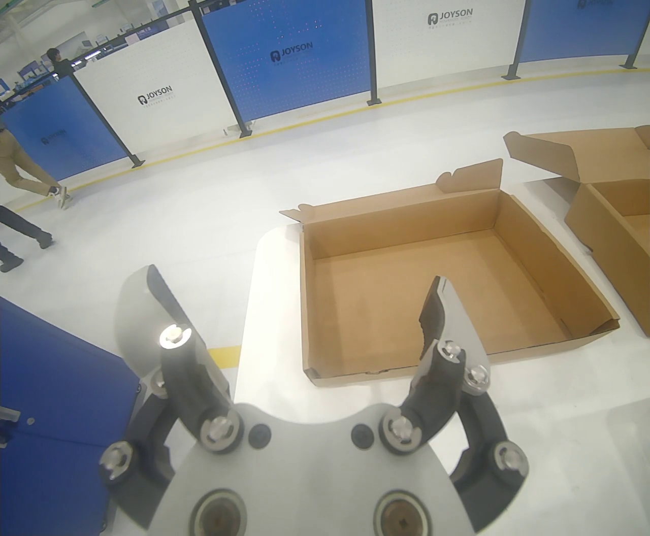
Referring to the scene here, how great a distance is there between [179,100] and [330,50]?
65.85 inches

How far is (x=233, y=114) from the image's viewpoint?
8.895 feet

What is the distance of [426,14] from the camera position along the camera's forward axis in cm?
206.0

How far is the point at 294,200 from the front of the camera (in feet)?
5.998

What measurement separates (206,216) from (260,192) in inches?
18.74

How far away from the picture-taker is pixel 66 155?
2803 mm

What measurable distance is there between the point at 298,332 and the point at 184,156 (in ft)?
10.711

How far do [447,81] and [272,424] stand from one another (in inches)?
143.18

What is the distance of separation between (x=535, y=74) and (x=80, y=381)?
4621 mm

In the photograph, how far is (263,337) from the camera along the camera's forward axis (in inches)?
14.01

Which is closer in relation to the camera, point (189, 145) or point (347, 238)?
point (347, 238)

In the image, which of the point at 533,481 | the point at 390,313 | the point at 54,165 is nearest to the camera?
the point at 533,481

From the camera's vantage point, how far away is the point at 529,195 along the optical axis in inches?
16.66

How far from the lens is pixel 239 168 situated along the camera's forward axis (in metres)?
2.342

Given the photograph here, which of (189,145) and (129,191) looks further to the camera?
(189,145)

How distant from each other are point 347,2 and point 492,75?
1.815 metres

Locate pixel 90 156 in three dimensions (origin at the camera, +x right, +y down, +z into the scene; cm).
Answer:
(-281.7, -140.2, 286.8)

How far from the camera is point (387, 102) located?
265.8 cm

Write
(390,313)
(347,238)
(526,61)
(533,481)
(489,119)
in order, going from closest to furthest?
(533,481)
(390,313)
(347,238)
(489,119)
(526,61)

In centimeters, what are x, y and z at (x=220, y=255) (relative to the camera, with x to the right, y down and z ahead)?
(-62.7, -8.1, 162.0)

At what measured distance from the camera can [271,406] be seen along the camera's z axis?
0.294 m

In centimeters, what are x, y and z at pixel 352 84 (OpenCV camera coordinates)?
(40.8, -197.3, 254.7)

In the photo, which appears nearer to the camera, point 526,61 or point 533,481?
point 533,481
